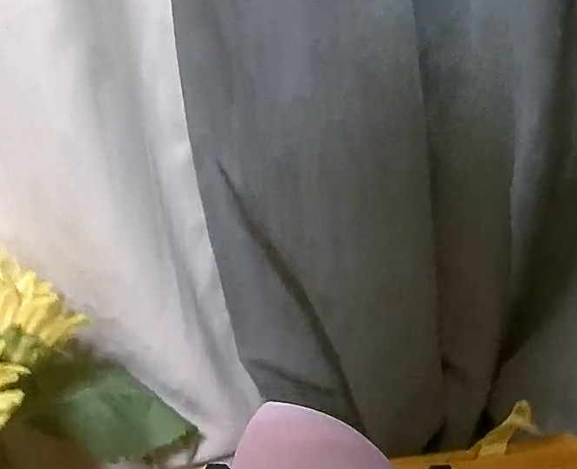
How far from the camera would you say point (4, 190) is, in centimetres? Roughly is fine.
Estimated at 29 centimetres.

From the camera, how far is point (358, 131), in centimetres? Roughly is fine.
It's 29 centimetres away.

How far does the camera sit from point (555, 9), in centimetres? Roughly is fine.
It's about 33 centimetres away.

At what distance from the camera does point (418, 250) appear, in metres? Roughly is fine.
Maybe 0.31 metres.

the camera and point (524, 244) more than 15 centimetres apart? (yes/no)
yes

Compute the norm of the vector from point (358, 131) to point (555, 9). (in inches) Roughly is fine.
Roughly 8 inches.

